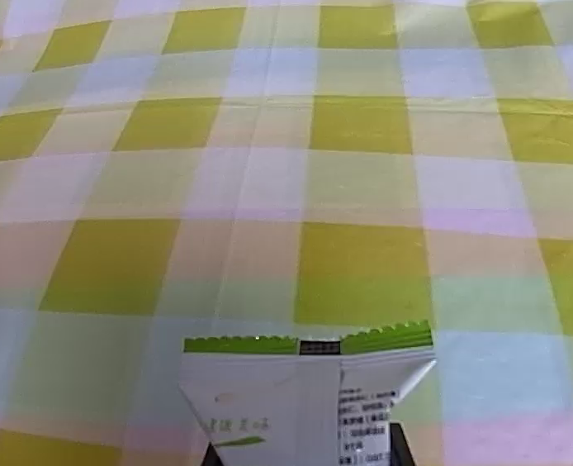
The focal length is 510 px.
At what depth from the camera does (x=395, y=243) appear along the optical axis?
0.736ft

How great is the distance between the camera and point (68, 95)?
334mm

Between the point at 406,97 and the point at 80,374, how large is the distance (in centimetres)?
23.9

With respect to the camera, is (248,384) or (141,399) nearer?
(248,384)

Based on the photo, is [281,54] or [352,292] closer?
[352,292]

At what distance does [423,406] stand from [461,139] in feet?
0.538

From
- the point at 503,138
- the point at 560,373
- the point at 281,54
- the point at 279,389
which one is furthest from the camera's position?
the point at 281,54

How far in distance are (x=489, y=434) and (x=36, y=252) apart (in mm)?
218

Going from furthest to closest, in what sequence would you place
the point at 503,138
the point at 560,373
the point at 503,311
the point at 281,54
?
the point at 281,54, the point at 503,138, the point at 503,311, the point at 560,373

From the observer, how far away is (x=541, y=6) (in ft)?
1.090

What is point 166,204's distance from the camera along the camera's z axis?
24.8cm

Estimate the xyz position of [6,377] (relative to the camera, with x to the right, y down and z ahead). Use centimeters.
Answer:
(-11.8, 5.5, 18.3)

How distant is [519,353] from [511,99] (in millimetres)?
178

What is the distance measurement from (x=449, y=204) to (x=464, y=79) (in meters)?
0.116

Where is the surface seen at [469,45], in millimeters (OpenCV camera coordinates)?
(126, -138, 329)

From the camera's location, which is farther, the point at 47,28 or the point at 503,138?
the point at 47,28

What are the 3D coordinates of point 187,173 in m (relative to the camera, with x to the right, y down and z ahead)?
(-0.052, -0.032, 0.264)

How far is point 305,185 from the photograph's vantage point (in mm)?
253

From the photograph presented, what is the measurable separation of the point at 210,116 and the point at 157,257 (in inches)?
4.43

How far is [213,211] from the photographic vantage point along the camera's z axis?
0.242 meters

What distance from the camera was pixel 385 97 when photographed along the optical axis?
0.998 feet

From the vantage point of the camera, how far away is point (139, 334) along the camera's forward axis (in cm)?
19.6

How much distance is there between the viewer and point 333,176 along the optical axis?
0.844ft
